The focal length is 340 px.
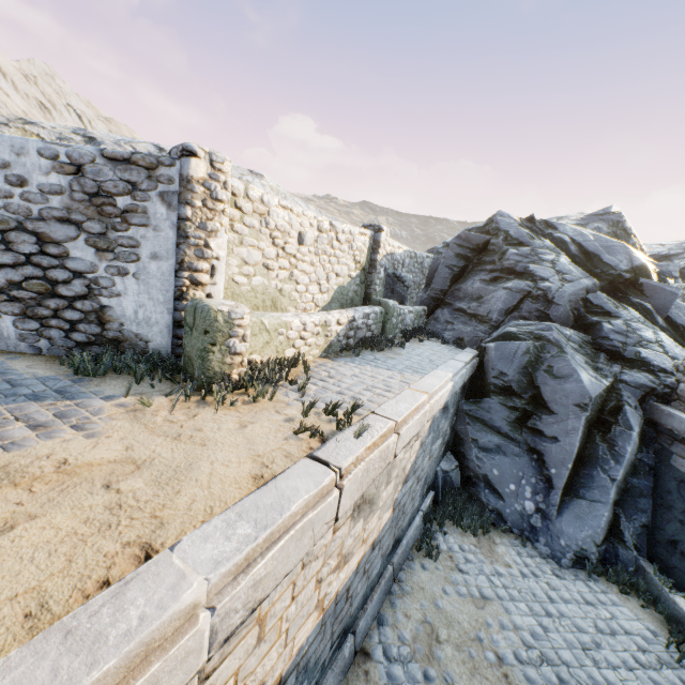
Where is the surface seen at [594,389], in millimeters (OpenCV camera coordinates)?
(5701, 1053, 7746)

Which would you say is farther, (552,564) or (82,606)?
(552,564)

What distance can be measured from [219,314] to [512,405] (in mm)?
7325

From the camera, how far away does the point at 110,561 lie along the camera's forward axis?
2057 millimetres

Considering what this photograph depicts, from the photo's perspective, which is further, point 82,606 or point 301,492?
point 301,492

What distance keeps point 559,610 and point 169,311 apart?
8188 millimetres

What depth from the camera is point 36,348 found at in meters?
5.04

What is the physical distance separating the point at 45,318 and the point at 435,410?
6.20 metres

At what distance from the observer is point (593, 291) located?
9578 millimetres

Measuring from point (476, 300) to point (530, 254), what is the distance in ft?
6.70

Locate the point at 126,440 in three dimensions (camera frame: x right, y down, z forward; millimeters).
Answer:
(-2067, 939, 3283)

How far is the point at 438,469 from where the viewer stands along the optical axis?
27.1ft

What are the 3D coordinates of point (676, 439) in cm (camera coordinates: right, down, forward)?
(703, 204, 720)

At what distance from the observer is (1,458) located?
109 inches

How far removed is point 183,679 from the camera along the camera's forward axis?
179 centimetres

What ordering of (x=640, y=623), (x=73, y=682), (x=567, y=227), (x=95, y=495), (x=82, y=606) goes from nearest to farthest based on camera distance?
1. (x=73, y=682)
2. (x=82, y=606)
3. (x=95, y=495)
4. (x=640, y=623)
5. (x=567, y=227)

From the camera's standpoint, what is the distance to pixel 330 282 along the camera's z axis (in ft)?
27.7

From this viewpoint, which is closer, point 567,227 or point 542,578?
point 542,578

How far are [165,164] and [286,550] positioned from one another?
4881 mm

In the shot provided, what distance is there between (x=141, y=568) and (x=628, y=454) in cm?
901

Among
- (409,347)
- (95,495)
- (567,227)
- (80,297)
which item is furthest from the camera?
(567,227)

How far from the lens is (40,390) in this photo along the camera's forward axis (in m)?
3.99

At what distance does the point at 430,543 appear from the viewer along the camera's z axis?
6.84 metres
